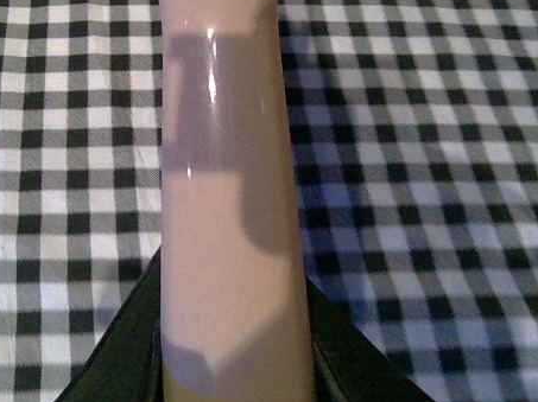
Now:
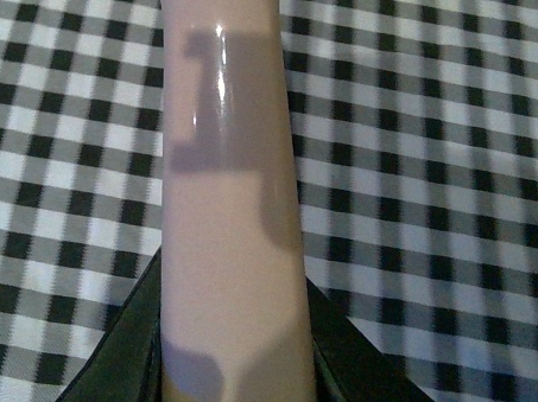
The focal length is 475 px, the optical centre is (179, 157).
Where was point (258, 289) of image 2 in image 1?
moved
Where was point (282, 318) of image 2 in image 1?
on the gripper
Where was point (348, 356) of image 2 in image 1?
on the gripper
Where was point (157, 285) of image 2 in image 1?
on the gripper
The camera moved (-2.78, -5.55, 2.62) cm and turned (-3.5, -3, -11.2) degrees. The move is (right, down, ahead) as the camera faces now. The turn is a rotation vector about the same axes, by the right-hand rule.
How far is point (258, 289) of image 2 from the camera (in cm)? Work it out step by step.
Match in image 1: it moved, so can't triangulate
Estimated depth ≈ 7.2 cm
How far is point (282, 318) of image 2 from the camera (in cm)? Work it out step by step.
Match in image 1: it moves with the camera, so can't triangulate
Estimated depth ≈ 7.1 cm
